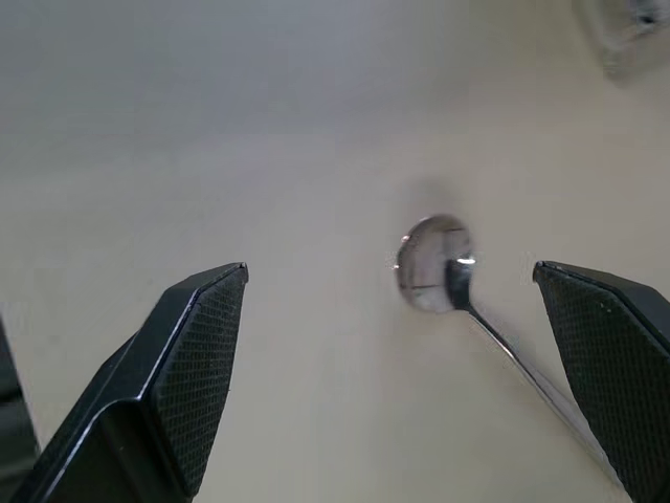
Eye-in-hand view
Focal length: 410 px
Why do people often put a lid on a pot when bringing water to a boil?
A lid traps heat and steam, so the water boils sooner.
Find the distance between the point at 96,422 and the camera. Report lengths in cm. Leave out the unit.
5
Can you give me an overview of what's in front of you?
I see a shiny metal spoon lying on a plain, pale surface, with its handle running toward the lower right. My black gripper fingers reach in from both sides, and a blurry, clear-looking object is partly visible in the top right corner.
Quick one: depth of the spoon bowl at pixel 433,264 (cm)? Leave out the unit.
20
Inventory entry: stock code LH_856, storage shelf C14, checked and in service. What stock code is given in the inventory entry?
LH_856
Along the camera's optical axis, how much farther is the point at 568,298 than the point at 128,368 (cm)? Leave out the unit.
3
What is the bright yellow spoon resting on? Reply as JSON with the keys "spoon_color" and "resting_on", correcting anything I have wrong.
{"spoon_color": "shiny silver, not bright yellow", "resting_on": "a plain pale surface"}
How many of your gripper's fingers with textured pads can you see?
Two fingers
